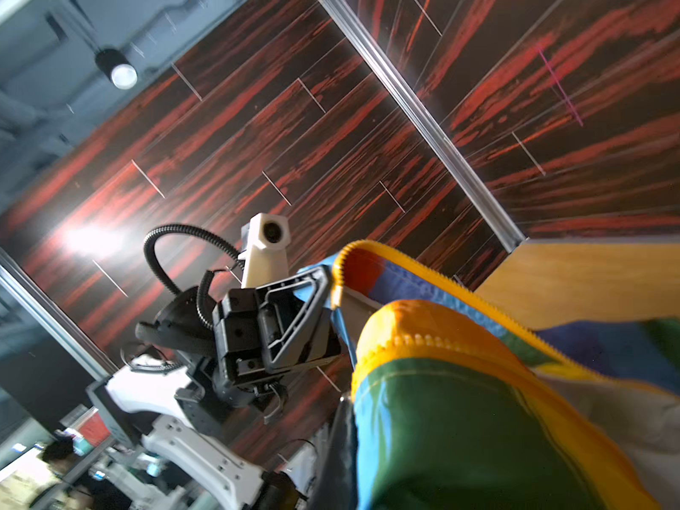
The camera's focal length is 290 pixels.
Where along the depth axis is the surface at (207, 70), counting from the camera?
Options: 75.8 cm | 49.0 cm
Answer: 75.8 cm
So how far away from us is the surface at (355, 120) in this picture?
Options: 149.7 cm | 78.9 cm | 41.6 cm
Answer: 78.9 cm
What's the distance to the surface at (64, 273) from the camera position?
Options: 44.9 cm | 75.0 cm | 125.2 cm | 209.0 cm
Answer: 75.0 cm
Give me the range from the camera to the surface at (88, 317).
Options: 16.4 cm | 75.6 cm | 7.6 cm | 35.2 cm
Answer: 75.6 cm
